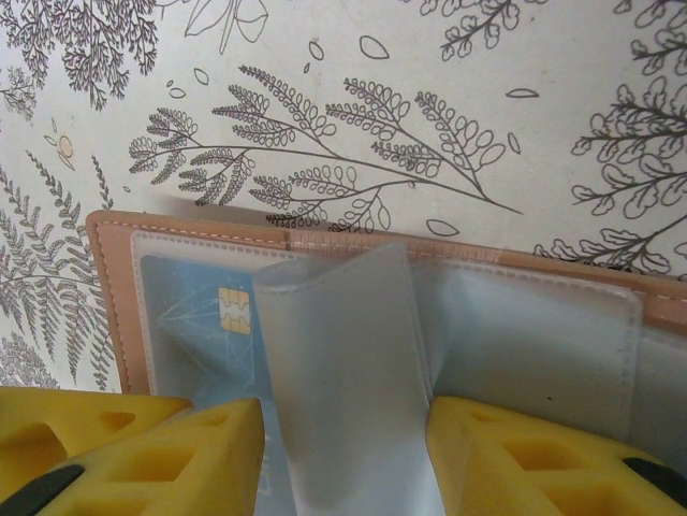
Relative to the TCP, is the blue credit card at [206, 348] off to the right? no
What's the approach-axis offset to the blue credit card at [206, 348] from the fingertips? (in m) That'd be 0.019m.
